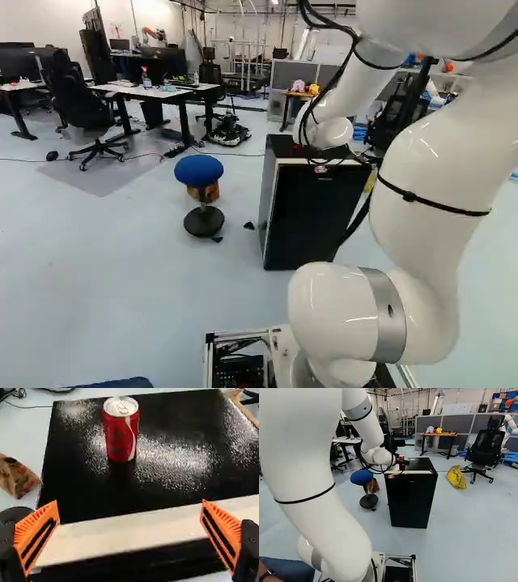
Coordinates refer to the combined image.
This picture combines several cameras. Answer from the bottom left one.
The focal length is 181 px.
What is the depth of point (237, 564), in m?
0.118
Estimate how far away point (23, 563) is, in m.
0.124
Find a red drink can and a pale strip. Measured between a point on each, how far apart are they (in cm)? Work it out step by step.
Red drink can: pixel (120, 428), depth: about 28.7 cm
Pale strip: pixel (142, 530), depth: about 25.9 cm
Offset across the image: about 15.6 cm
Depth offset = 28.7 - 25.9 = 2.8 cm
Total distance = sqrt(offset across the image^2 + depth offset^2) = sqrt(15.6^2 + 2.8^2) = 15.8 cm
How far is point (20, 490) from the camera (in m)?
1.116
